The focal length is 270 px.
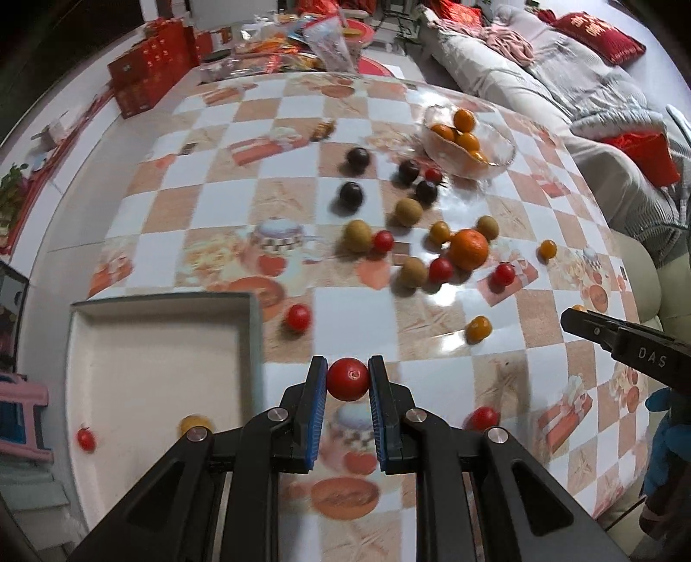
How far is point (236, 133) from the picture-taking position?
286 mm

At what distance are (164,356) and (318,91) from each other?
41.2 centimetres

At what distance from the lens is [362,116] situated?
315 millimetres

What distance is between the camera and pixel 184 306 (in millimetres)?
185

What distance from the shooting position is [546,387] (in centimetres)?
20.1

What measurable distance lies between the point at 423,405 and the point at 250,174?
285 mm

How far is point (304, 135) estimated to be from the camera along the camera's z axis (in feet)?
0.95

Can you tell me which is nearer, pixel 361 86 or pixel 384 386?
pixel 384 386

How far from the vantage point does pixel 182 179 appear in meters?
0.25

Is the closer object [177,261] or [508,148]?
[177,261]

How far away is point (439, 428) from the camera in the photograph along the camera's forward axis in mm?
71

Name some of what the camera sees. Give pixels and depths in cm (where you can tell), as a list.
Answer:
- yellow tomato (193, 422)
- red cherry tomato (348, 378): 10.9 cm
- glass bowl (497, 162)
- pink stool (26, 415)
- white tray (255, 329): 16.9 cm
- checkered tablecloth (207, 195): 24.6 cm

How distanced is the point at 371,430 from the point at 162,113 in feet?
1.84

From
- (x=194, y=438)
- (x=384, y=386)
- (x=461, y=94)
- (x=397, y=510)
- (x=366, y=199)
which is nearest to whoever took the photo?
(x=194, y=438)

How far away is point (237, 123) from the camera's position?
294 mm

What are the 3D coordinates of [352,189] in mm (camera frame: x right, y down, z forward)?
(4, -97, 233)

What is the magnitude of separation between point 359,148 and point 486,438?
281 millimetres

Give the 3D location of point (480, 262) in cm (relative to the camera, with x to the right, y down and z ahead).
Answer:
(11.7, -2.9, 21.6)
